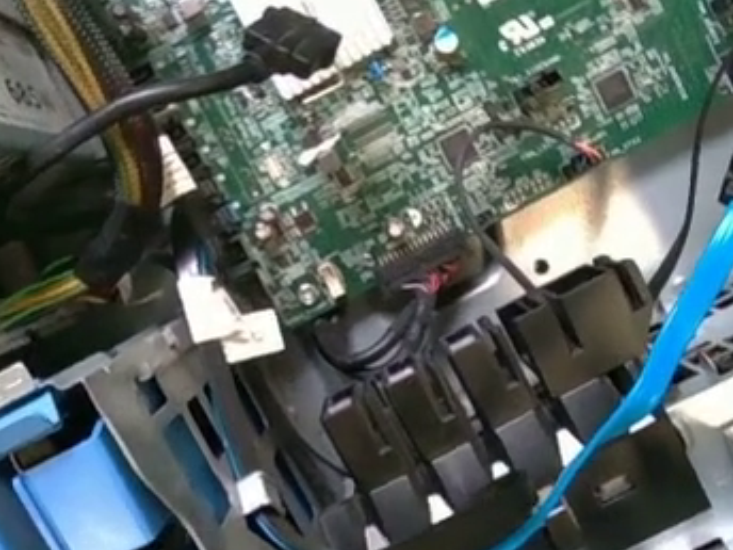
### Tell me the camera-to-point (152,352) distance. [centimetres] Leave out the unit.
22.5

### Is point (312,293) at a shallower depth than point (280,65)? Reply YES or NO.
NO

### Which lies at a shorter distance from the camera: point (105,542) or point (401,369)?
point (105,542)

